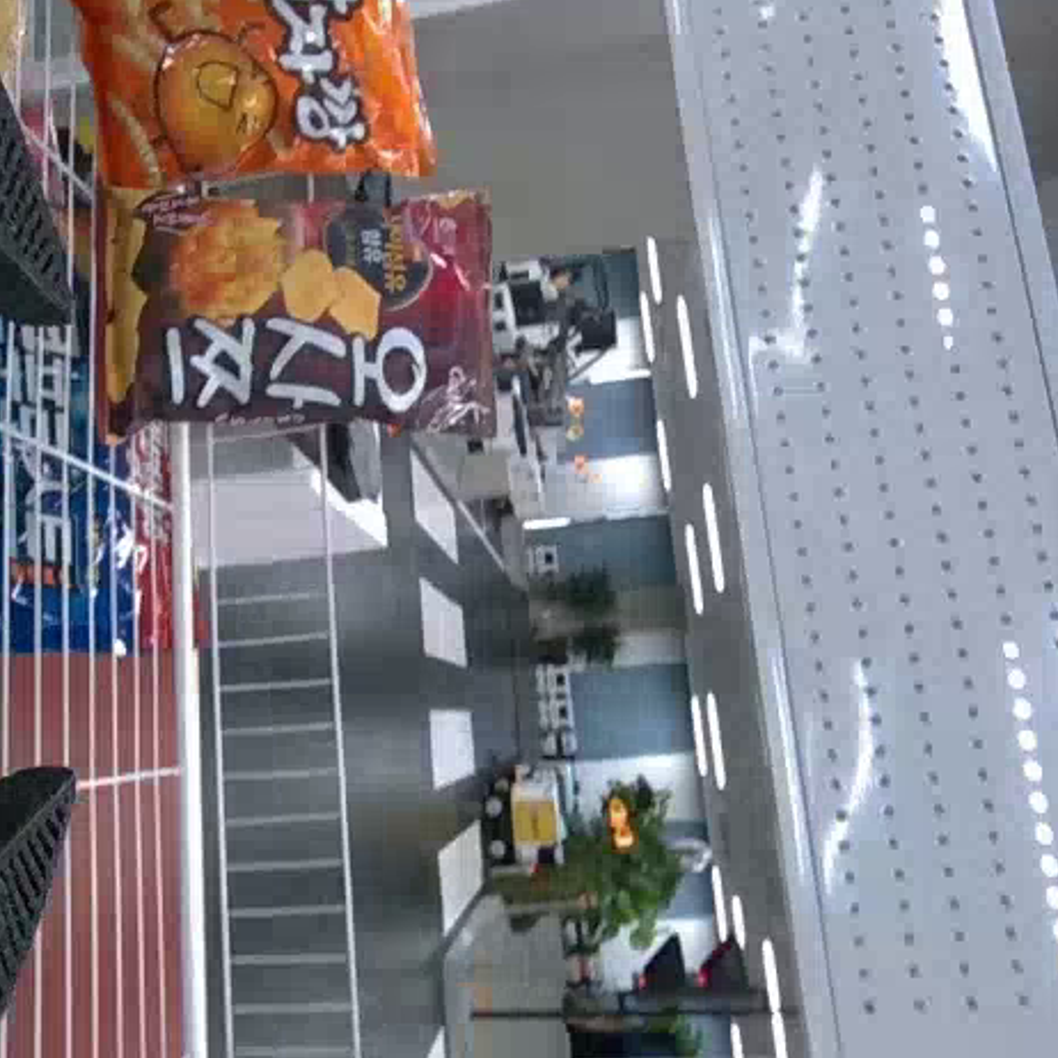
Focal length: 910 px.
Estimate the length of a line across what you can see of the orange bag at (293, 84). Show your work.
Real size: about 20.9 cm
Opposite edges: (96, 93), (416, 79)
Apparent size = sqrt((416 - 96)^2 + (93 - 79)^2) = 320 px
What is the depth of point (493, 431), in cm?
58.0
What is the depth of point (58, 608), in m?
0.54
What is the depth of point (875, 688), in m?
0.49
